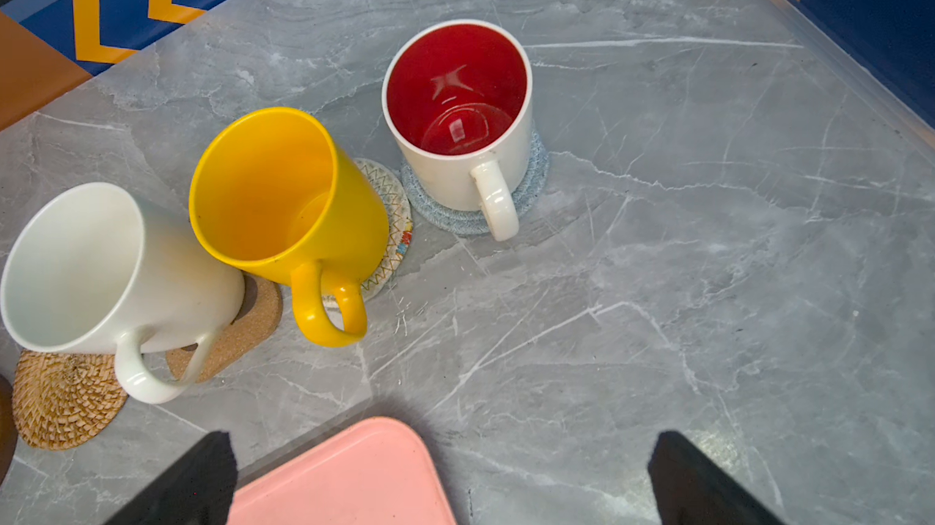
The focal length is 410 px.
Fingertips: closer than 100 millimetres to the yellow cup seen at column 288, row 215? Return JSON.
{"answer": false}
Should the TCP slide left or right to align with the plain white cup seen at column 158, row 294? Return JSON.
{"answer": "left"}
Sideways and up-down adjustment to point the claw at the red-inside cup seen at column 456, row 96, in millimeters? Return JSON. Use signs: + is left and up.
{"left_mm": -9, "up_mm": 30}
